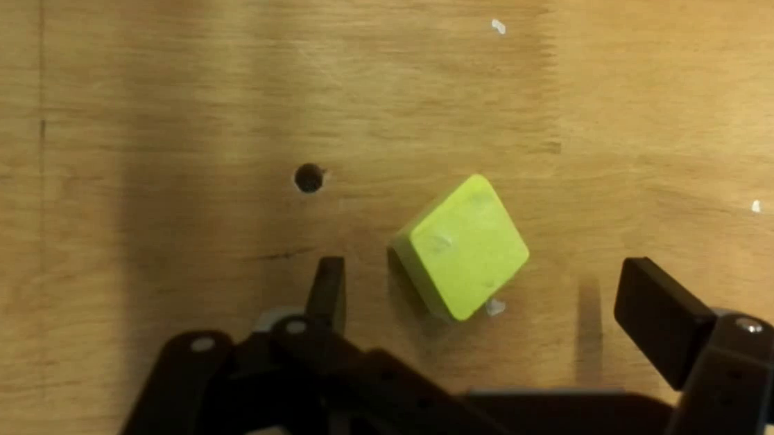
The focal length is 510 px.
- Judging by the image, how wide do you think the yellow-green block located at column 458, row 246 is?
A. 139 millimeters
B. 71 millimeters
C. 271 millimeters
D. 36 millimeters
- D
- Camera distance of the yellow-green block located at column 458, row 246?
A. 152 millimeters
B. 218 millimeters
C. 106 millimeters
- A
